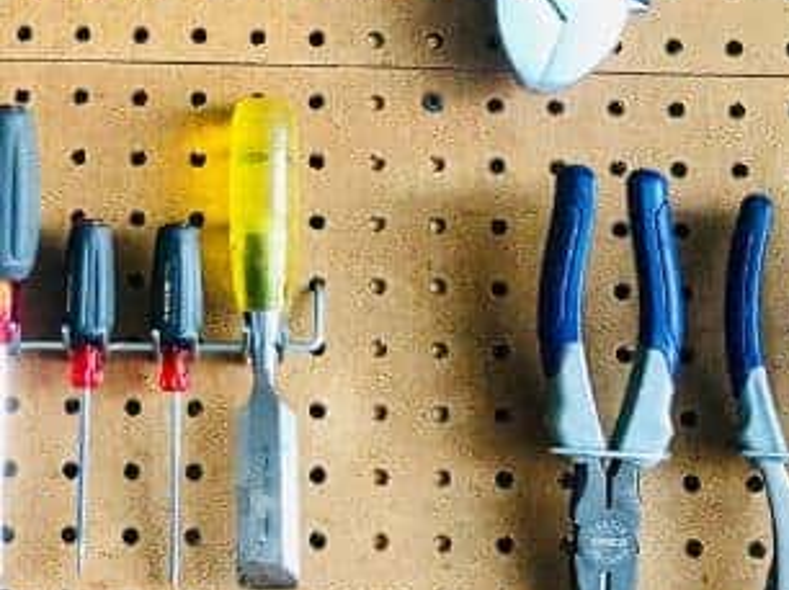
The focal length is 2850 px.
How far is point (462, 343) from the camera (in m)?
1.33
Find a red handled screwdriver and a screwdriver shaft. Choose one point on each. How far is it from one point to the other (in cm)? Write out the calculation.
Red handled screwdriver: pixel (176, 351), depth ≈ 129.8 cm
Screwdriver shaft: pixel (83, 477), depth ≈ 130.7 cm
Offset in the image plane ≈ 7.3 cm
Depth offset = 130.7 - 129.8 = 0.9 cm
Straight-line distance = √(offset in the image plane² + depth offset²) = √(7.3² + 0.9²) = 7.4 cm
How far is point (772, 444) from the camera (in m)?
1.29
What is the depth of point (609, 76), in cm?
135.8
